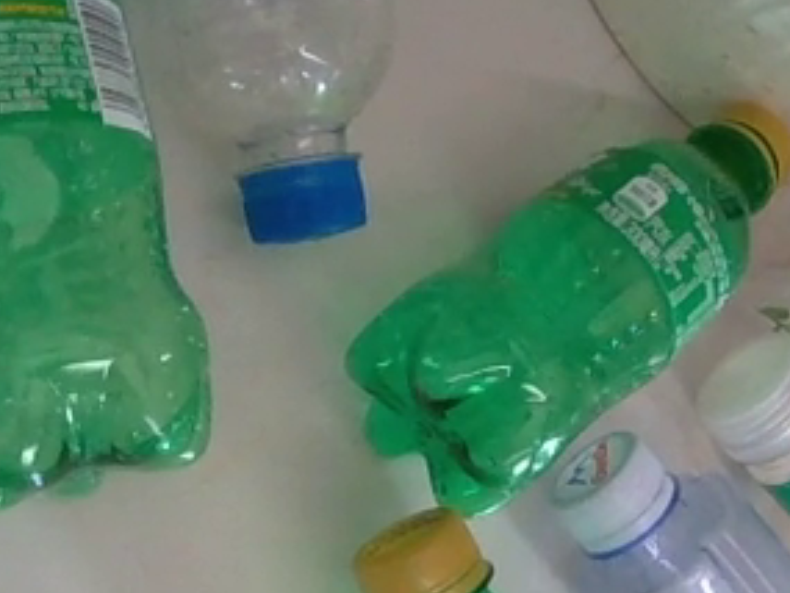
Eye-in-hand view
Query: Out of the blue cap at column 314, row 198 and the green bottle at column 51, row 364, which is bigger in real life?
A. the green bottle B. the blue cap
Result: A
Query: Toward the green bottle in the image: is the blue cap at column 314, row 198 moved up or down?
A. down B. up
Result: A
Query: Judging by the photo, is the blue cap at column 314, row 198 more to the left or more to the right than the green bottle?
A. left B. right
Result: B
